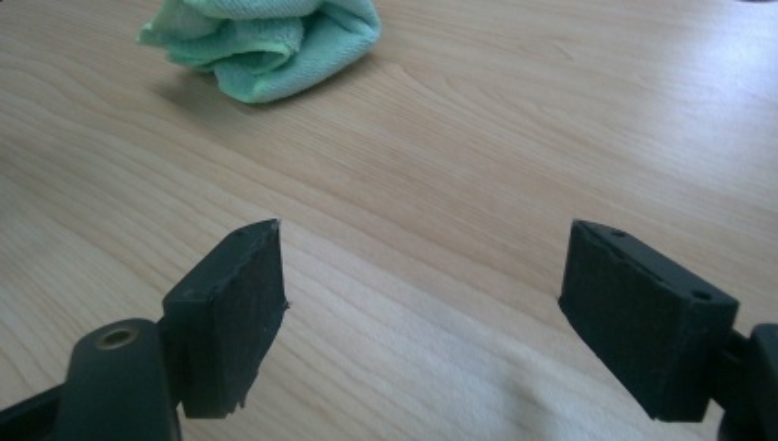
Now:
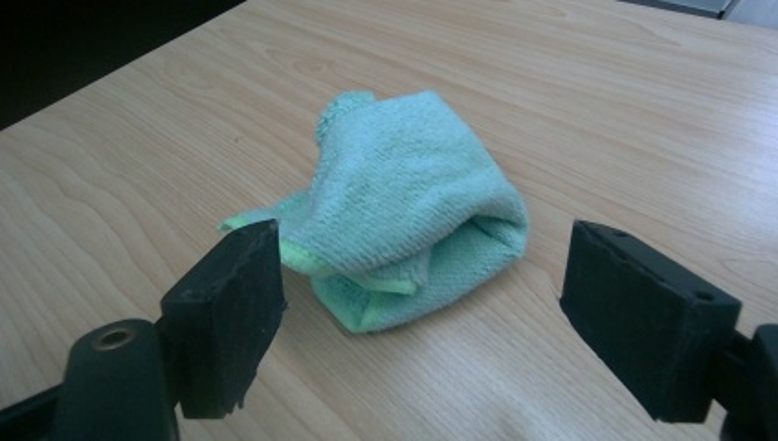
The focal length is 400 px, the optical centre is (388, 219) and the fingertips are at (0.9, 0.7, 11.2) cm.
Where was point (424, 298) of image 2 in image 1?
[300, 69]
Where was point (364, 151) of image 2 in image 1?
out of view
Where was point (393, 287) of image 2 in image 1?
[271, 47]
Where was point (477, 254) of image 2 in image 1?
[338, 39]
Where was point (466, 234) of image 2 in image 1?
[325, 25]
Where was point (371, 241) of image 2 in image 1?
out of view
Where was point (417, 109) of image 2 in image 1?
out of view
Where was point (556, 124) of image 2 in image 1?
out of view
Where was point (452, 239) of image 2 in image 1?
[315, 27]
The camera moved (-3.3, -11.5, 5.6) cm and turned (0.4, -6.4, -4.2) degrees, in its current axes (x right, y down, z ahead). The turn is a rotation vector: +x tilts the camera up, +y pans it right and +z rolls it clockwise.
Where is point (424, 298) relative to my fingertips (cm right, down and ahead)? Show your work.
In image 1: (300, 69)
Lens distortion: small
With the camera's turn undone = (300, 69) rotated by (-0.4, 6.4, 4.2) degrees = (357, 70)
Parallax in y = 70 - 298 = -228 px
Pixels from centre = 70 - 219 = -149 px
Depth = (focal length × move down - pixels from centre × move ahead) / parallax = (400 × (-11.5) - (-149) × 5.6) / (-228) = (-4600 - (-834.4)) / (-228) = -3765.6 / (-228) = 16.5 cm
Right of the camera = (x - centre x) × depth / focal length = (424 - 388) × 16.5 / 400 = 1.5 cm
Down from the camera = (y - centre y) × depth / focal length = (298 - 219) × 16.5 / 400 = 3.3 cm
From the fingertips = (right, down, depth) - fingertips = (1.5, 3.3, 16.5) - (0.9, 0.7, 11.2) = (0.6, 2.6, 5.3) cm
Would the fingertips close on that exact spot? no
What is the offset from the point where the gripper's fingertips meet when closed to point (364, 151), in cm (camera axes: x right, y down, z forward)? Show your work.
In image 1: out of view, so can't triangulate
Depth by eye ≈ 14.3 cm
Right of the camera = (x - centre x) × depth / focal length = (364 - 388) × 14.3 / 400 = -0.9 cm
Down from the camera = (y - centre y) × depth / focal length = (151 - 219) × 14.3 / 400 = -2.4 cm
From the fingertips = (right, down, depth) - fingertips = (-0.9, -2.4, 14.3) - (0.9, 0.7, 11.2) = (-1.8, -3.1, 3.1) cm
Would the fingertips close on that exact spot? no
